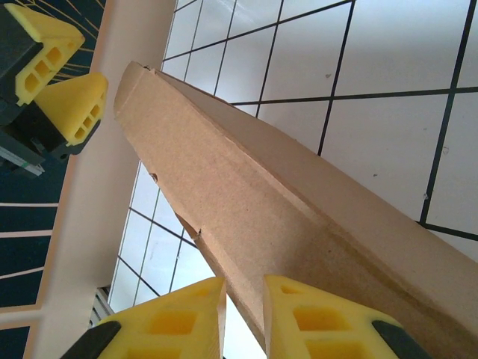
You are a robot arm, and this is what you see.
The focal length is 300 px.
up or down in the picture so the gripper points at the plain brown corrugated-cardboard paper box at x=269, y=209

Up

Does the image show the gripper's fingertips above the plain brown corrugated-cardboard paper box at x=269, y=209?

Nope

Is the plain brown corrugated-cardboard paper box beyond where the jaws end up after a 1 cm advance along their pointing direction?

Yep

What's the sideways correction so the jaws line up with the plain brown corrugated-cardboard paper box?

0.9 cm to the right

